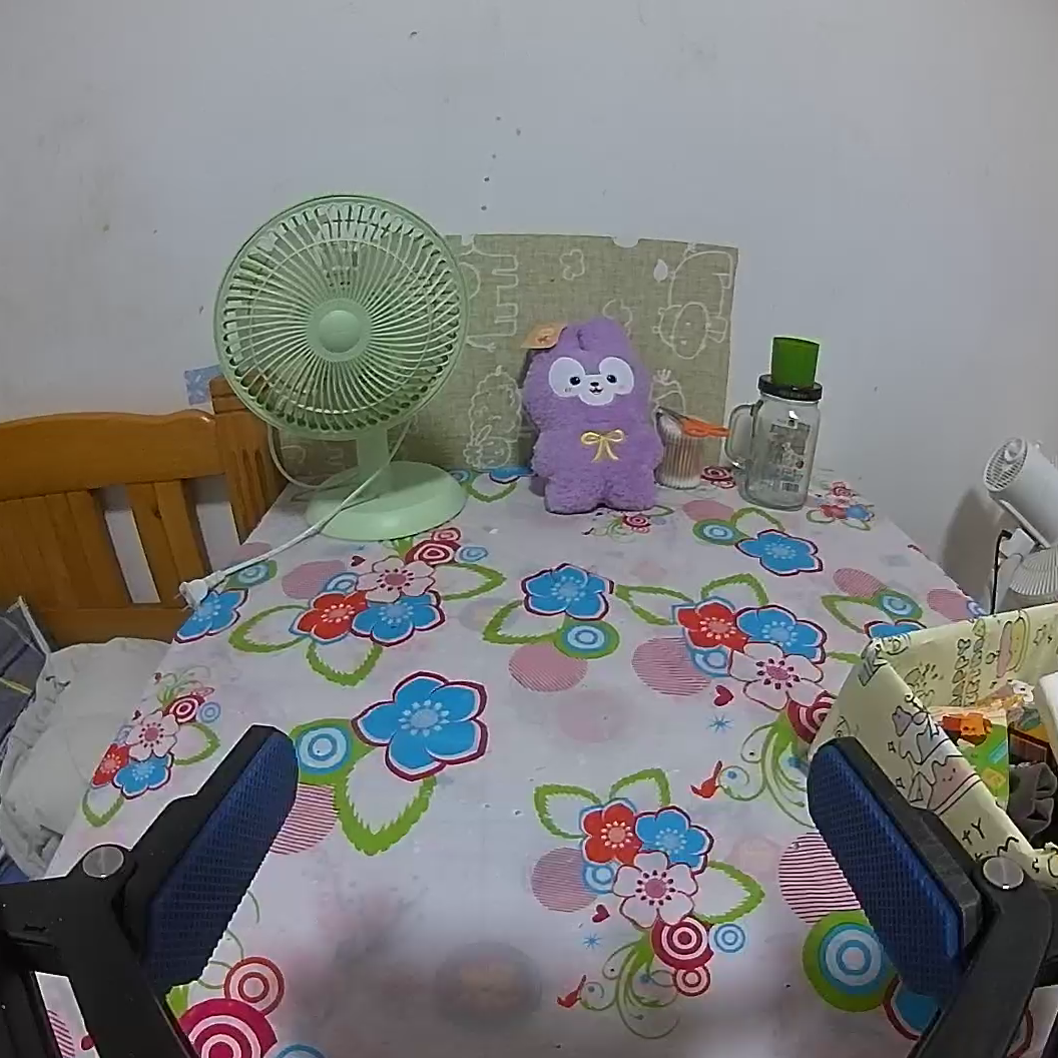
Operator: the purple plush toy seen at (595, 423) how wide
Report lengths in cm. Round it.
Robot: 13 centimetres.
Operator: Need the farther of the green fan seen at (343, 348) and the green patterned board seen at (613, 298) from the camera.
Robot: The green patterned board.
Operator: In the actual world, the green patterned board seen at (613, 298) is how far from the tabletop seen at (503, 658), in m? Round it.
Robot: 0.47 metres.
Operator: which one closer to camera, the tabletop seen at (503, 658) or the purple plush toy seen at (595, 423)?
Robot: The tabletop.
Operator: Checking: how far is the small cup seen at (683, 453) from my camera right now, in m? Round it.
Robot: 0.69 metres.
